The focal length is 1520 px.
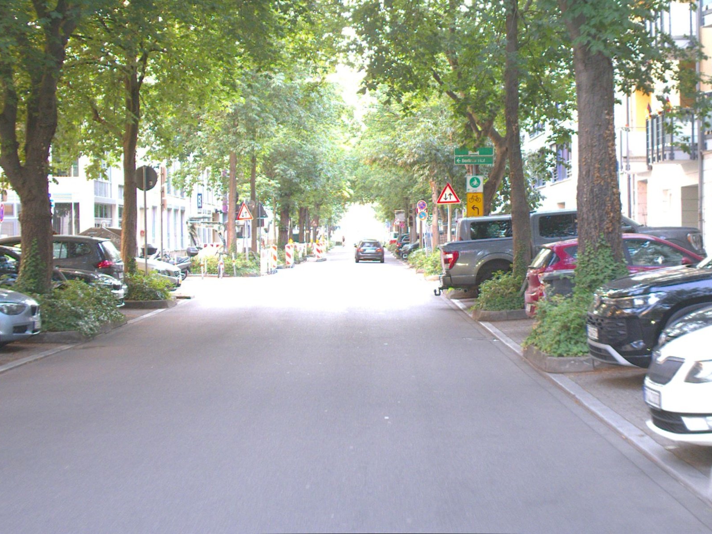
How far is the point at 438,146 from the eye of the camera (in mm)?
50789

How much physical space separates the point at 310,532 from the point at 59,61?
17.7m

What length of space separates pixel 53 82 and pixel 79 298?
380 cm

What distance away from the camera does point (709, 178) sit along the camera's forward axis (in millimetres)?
40220

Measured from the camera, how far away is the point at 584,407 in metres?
14.2

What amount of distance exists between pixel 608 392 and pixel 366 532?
743 centimetres

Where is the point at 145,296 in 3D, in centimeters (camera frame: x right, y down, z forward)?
(-483, 67, 3500)

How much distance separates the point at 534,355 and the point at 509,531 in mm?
12054

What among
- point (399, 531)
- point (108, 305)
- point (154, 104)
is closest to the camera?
point (399, 531)

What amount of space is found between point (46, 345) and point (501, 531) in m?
16.3

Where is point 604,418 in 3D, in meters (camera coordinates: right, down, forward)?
(2.18, 1.31, 13.30)

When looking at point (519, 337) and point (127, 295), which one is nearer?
point (519, 337)

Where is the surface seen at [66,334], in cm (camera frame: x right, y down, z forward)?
(-454, 106, 2402)

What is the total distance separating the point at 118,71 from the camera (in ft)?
105

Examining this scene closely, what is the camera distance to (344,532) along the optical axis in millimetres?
7995

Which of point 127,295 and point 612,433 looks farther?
point 127,295

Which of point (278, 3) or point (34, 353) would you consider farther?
point (278, 3)

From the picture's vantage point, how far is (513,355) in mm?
19924

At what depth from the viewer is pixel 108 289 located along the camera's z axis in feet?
91.5

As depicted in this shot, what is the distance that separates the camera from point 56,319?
75.4 feet

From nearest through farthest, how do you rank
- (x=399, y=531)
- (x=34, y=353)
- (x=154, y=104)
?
(x=399, y=531)
(x=34, y=353)
(x=154, y=104)

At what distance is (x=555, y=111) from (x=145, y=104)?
10077 mm

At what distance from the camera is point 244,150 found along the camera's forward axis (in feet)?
199
